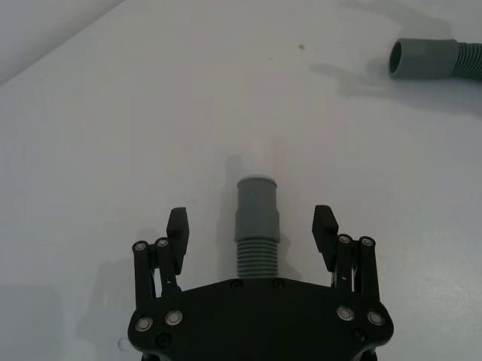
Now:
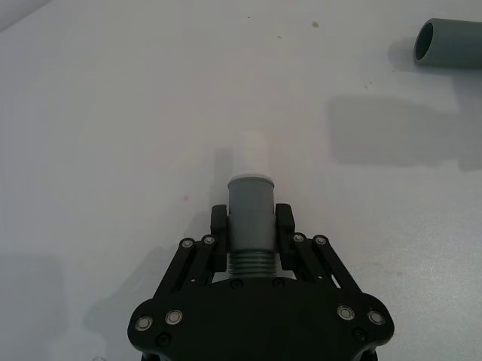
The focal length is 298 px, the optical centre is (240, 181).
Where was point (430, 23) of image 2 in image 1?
[398, 42]
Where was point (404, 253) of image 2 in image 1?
[384, 239]
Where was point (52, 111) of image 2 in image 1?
[80, 131]
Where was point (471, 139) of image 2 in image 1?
[441, 140]
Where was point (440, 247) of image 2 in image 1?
[416, 232]
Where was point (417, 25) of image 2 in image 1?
[391, 43]
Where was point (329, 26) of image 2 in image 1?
[313, 48]
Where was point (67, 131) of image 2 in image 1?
[94, 147]
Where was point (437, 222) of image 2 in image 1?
[413, 212]
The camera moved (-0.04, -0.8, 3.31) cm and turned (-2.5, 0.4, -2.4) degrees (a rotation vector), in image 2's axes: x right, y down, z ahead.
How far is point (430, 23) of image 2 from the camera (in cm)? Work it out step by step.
Match in image 1: (398, 42)
Lens distortion: small
With the camera's turn undone = (398, 42) rotated by (2.5, -0.4, 2.4) degrees = (405, 33)
Shift in x = 405 - 430 = -25 px
Pixels from centre = 405 - 240 = 165 px
Depth = (focal length × move right - pixels from centre × move ahead) / shift = (298 × (-0.04) - 165 × 3.31) / (-25) = (-11.92 - 546.15) / (-25) = -558.07 / (-25) = 22.3 cm
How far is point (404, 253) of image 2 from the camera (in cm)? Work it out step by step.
Match in image 1: (384, 239)
Lens distortion: small
With the camera's turn undone = (384, 239) rotated by (2.5, -0.4, 2.4) degrees = (378, 231)
Shift in x = 378 - 404 = -26 px
Pixels from centre = 378 - 240 = 138 px
Depth = (focal length × move right - pixels from centre × move ahead) / shift = (298 × (-0.04) - 138 × 3.31) / (-26) = (-11.92 - 456.78) / (-26) = -468.7 / (-26) = 18.0 cm
